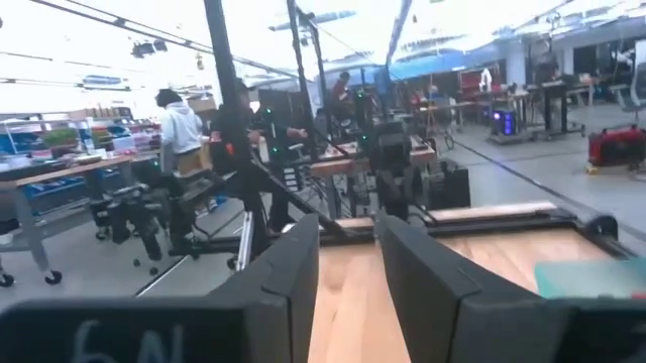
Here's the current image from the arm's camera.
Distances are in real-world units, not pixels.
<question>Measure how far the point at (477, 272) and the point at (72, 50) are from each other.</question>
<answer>Around 5.50 metres, point to point.</answer>
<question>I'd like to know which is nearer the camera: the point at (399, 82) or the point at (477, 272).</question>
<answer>Closer: the point at (477, 272)</answer>
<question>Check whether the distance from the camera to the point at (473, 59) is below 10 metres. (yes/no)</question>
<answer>Yes.</answer>
